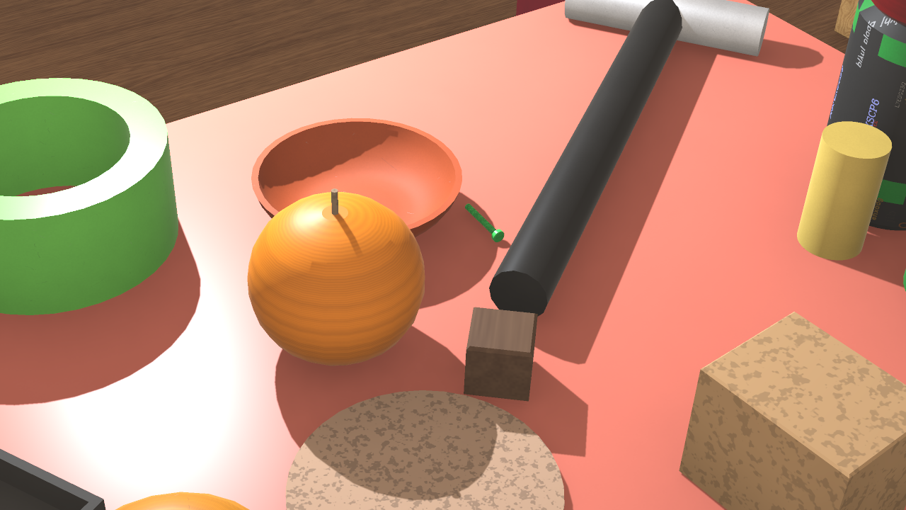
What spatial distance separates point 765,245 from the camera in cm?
57.3

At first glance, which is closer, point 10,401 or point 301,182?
point 10,401

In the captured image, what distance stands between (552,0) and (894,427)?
1.79 meters

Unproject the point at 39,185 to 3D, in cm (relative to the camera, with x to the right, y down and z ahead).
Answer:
(-19.0, -3.2, 58.7)

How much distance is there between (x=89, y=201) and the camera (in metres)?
0.50

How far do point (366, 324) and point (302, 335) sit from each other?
24 mm

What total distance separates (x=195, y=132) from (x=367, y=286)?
205 mm

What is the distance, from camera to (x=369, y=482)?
1.476ft

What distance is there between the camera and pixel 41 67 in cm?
228.1

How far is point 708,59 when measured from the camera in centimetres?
70.6

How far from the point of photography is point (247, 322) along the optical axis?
520mm

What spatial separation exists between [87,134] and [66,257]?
0.283 feet

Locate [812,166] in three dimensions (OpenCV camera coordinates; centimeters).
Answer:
(17.6, -4.3, 62.5)

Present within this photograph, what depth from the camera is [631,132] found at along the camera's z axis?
0.64 m

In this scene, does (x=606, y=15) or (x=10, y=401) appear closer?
(x=10, y=401)

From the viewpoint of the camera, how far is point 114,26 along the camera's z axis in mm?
2409

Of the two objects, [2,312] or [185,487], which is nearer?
[185,487]
